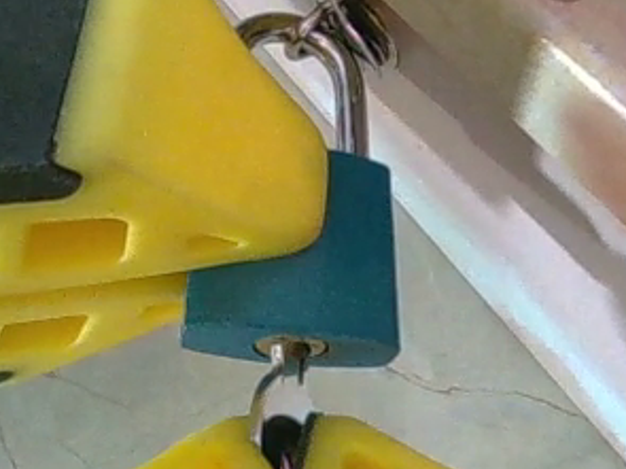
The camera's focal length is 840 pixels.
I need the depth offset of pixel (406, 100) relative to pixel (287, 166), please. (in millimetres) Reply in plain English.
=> Taking pixel (287, 166) as the reference, pixel (406, 100) is farther away by 32 millimeters.
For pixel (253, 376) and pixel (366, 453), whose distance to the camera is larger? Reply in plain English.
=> Of the two, pixel (253, 376) and pixel (366, 453), the farther is pixel (253, 376).
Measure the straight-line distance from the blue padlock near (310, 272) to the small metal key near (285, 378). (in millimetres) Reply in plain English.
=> Going straight from the blue padlock near (310, 272) to the small metal key near (285, 378) covers 12 millimeters.
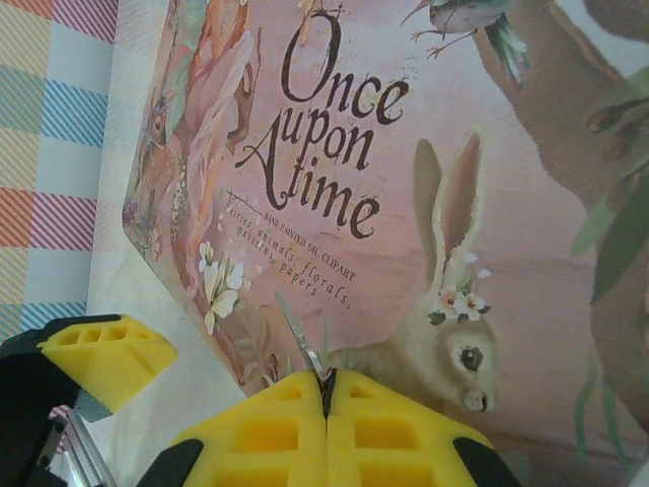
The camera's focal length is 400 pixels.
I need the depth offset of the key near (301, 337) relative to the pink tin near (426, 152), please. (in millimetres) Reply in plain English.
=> Taking the pink tin near (426, 152) as the reference, the key near (301, 337) is farther away by 23 millimeters.
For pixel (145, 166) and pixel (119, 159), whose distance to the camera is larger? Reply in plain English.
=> Of the two, pixel (145, 166) and pixel (119, 159), the farther is pixel (119, 159).
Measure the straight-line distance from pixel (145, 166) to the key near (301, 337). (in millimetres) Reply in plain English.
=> Going straight from pixel (145, 166) to the key near (301, 337) covers 155 millimeters.
